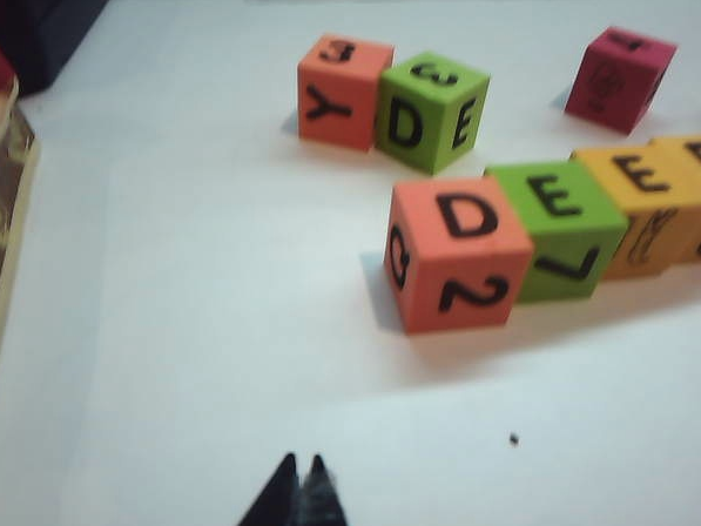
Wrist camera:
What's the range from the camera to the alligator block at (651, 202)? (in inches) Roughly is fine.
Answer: The alligator block at (651, 202) sits about 10 inches away.
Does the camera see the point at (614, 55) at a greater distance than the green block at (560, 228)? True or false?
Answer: true
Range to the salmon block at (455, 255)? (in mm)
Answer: Roughly 218 millimetres from the viewpoint.
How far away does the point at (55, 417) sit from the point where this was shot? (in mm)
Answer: Maybe 215 millimetres.
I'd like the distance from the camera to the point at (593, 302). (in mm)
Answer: Somewhere near 271 millimetres.
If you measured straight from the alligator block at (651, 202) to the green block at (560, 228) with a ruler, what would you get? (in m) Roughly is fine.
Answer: Approximately 0.05 metres.
